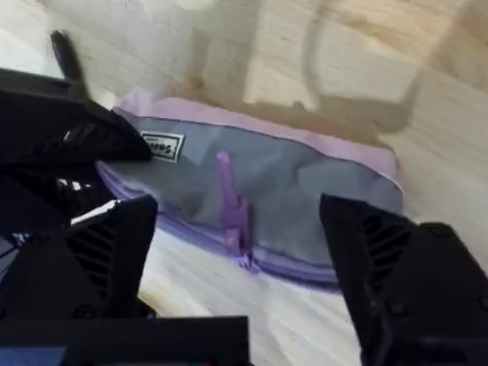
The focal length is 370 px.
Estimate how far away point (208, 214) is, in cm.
22.0
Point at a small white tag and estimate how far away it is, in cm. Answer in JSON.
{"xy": [166, 142], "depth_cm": 25.4}
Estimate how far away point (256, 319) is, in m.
0.404
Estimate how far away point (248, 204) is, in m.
0.216
